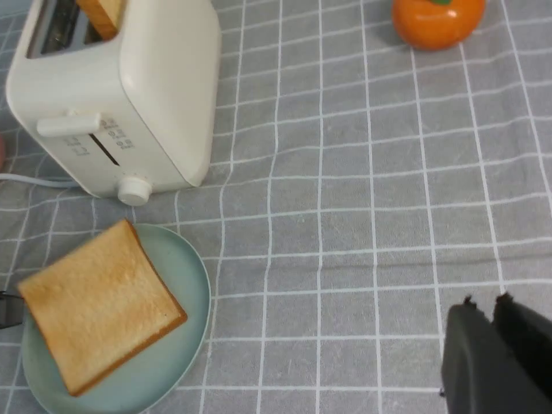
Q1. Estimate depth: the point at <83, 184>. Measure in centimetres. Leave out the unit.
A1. 51.4

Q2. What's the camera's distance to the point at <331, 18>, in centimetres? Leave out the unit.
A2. 60.5

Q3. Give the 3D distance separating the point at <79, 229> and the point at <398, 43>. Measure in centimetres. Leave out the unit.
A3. 39.0

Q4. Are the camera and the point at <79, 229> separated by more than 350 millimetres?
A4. yes

